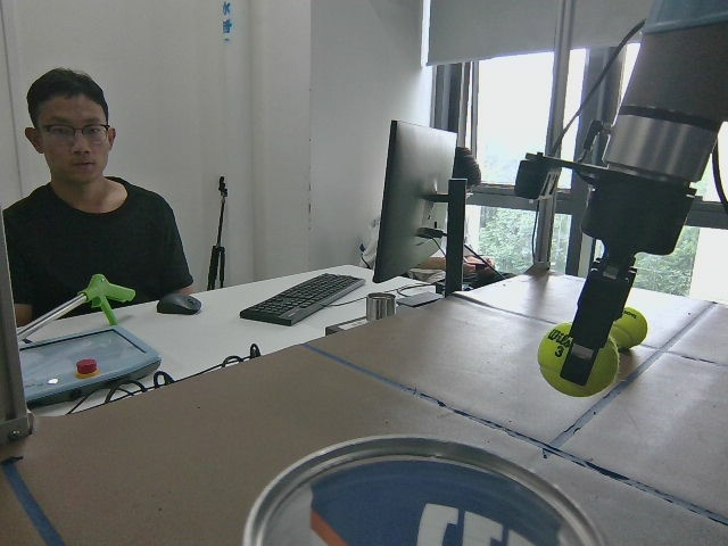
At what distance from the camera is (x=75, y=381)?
0.822 m

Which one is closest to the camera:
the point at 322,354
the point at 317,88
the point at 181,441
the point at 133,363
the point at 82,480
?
the point at 82,480

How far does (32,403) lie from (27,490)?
1.278 feet

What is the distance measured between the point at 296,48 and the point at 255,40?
0.271 meters

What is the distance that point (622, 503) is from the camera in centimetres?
45.7

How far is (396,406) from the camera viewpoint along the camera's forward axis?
619 millimetres

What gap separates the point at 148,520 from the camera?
0.421m

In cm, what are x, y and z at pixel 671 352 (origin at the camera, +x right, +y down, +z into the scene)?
(47.7, 11.8, 82.1)

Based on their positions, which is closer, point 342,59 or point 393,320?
point 393,320

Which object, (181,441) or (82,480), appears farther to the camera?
(181,441)

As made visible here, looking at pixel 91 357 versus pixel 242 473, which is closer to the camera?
pixel 242 473

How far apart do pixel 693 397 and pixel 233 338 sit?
2.675ft

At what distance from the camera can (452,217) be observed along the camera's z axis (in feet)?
4.008

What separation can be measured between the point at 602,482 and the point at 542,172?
0.289m

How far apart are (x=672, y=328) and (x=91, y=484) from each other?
92.8 centimetres

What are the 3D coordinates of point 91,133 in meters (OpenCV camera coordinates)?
(-0.662, -0.346, 1.281)

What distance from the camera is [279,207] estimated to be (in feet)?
8.467

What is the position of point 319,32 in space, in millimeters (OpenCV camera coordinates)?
(-199, -1068, 2319)

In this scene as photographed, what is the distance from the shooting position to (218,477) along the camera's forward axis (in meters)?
0.478

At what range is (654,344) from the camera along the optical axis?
854 millimetres

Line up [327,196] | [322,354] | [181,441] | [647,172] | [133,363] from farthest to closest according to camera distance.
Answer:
[327,196]
[133,363]
[322,354]
[181,441]
[647,172]

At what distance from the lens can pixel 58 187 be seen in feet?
4.347

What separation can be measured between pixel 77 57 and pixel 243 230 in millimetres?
1033
